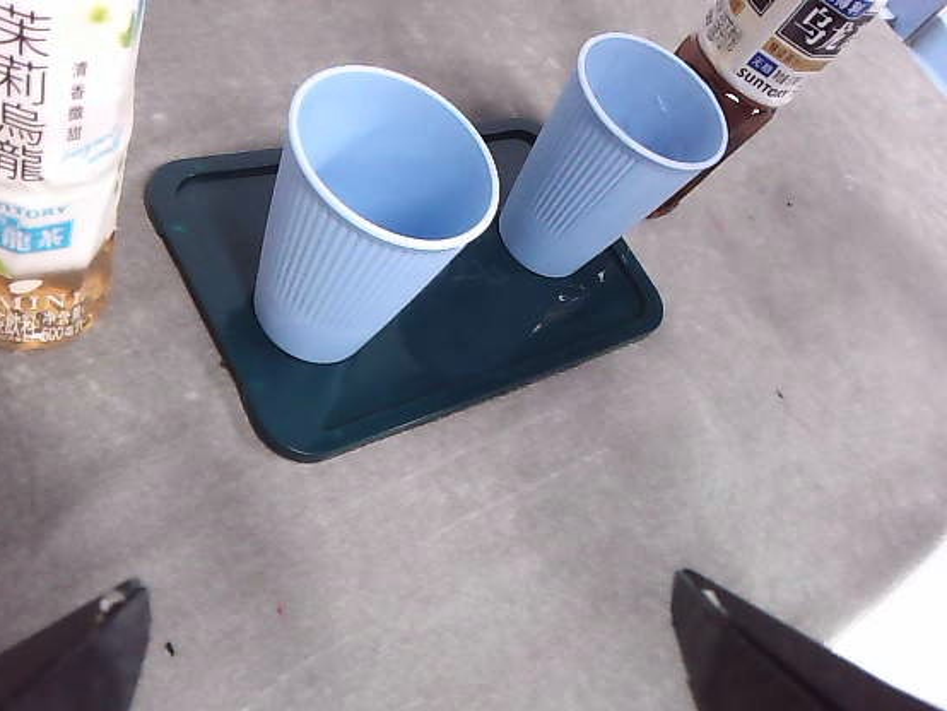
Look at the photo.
For the longest reach from an image edge to the bottle @ (754, 50), should the arm enter from the left or right edge?
[1] left
[2] right
1
Going by the picture, should the bottle @ (754, 50) be shifted right or left to make it more off-centre?
[1] right
[2] left
1
